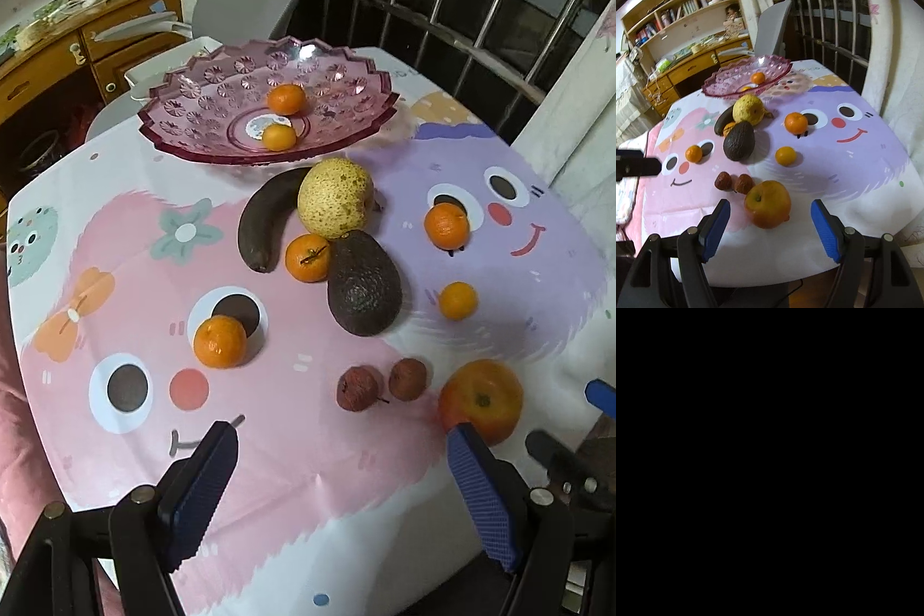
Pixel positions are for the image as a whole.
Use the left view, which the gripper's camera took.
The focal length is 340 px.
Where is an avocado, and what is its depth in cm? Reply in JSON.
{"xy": [364, 283], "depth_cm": 23.4}
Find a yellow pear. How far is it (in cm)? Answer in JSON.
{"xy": [336, 197], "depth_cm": 24.2}
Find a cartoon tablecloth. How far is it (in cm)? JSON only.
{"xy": [286, 516], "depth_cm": 22.9}
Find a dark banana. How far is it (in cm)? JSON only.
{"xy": [261, 226], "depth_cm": 26.9}
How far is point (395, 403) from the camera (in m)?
0.263
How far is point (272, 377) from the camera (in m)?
0.258
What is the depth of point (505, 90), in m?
0.416
